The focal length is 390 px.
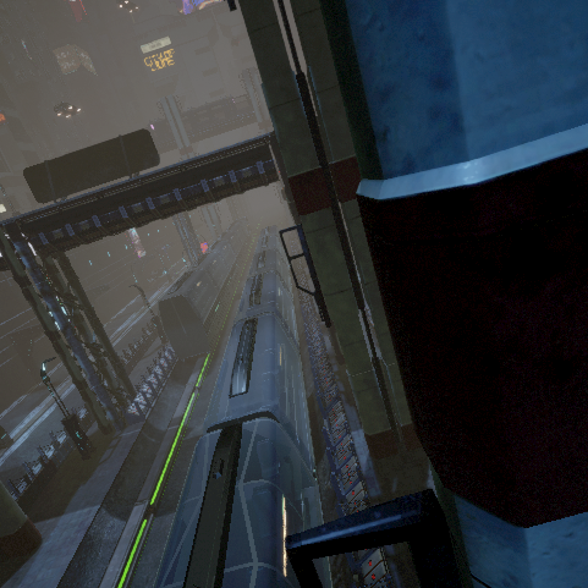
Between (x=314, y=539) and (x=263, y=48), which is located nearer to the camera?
(x=314, y=539)

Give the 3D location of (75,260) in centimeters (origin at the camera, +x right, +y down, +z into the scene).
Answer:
(-2611, -387, 4721)

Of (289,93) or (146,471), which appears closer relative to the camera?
(289,93)

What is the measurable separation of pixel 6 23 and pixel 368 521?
359ft

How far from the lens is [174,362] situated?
2898 centimetres

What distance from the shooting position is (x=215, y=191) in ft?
61.2

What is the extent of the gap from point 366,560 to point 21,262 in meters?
20.7

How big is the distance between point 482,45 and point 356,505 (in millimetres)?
13095

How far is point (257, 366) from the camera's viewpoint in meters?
17.2

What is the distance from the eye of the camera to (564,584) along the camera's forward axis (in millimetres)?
1340

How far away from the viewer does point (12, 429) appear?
87.5 ft

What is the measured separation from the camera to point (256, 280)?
23.2 m

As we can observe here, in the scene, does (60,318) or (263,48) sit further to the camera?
(60,318)

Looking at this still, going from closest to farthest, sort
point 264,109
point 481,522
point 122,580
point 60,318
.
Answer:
point 481,522 → point 122,580 → point 60,318 → point 264,109

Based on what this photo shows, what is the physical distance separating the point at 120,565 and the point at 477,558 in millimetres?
16183

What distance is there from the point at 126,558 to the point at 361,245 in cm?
1370

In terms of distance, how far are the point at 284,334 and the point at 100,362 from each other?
12.3 m

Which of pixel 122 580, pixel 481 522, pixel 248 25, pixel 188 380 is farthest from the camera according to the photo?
pixel 188 380

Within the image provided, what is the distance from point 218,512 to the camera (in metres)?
7.01

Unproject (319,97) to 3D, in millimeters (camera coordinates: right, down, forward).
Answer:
(678, -5139, 10459)

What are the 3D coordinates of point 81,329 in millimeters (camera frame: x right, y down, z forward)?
(-12259, 2077, 22637)

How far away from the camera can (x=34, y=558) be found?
14570 mm

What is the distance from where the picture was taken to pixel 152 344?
35.2m
